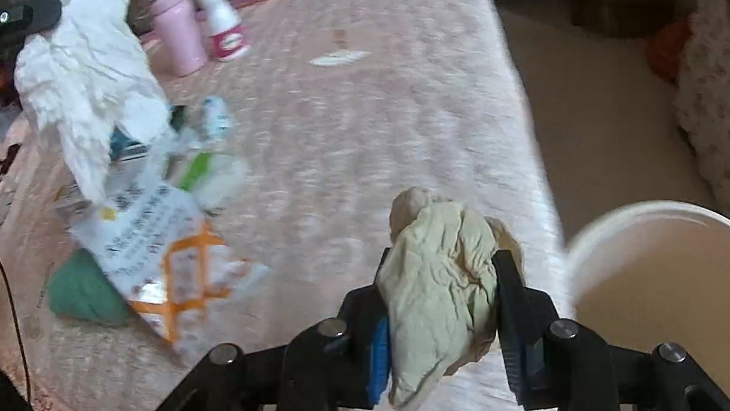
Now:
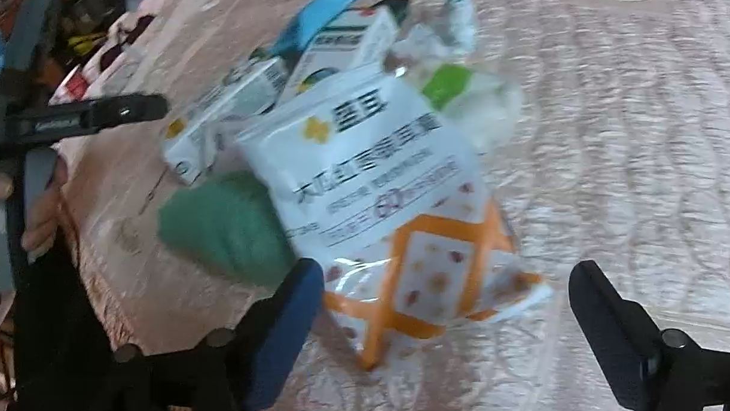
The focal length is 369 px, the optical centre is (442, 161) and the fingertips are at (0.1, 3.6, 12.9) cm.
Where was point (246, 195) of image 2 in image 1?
[86, 262]
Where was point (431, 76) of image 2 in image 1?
[191, 164]
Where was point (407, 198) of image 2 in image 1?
[163, 237]
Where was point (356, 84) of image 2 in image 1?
[126, 182]
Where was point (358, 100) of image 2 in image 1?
[127, 191]
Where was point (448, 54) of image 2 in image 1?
[202, 145]
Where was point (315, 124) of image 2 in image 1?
[107, 210]
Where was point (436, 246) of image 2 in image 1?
[181, 260]
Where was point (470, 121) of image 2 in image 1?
[208, 189]
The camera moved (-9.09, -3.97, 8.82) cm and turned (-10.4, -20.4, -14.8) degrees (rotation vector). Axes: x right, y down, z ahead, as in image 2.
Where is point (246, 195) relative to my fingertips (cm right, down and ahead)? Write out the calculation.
In image 1: (86, 262)
Lens distortion: large, but it has little effect on this depth
Corrected for the turn = (86, 262) rotated by (10.4, 20.4, 14.8) degrees = (280, 121)
Disparity in y = 121 - 195 = -74 px
Pixels from centre = 121 - 161 = -40 px
Depth = (focal length * move down - pixels from centre * move ahead) / disparity = (369 * (-3.97) - (-40) * 8.82) / (-74) = (-1464.93 - (-352.8)) / (-74) = -1112.13 / (-74) = 15.0 cm
Right of the camera ~ -8.9 cm
Down from the camera ~ 1.5 cm
From the fingertips = (right, down, depth) - fingertips = (-8.9, 1.5, 15.0) - (0.1, 3.6, 12.9) = (-9.0, -2.1, 2.1) cm
Between the fingers? no
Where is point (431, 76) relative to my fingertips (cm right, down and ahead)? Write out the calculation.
In image 1: (191, 164)
Lens distortion: too large to triangulate
Estimated depth ~ 21.7 cm
Right of the camera = (x - centre x) * depth / focal length = (431 - 442) * 21.7 / 369 = -0.6 cm
Down from the camera = (y - centre y) * depth / focal length = (76 - 161) * 21.7 / 369 = -5.0 cm
From the fingertips = (right, down, depth) - fingertips = (-0.6, -5.0, 21.7) - (0.1, 3.6, 12.9) = (-0.7, -8.6, 8.8) cm
Between the fingers? no
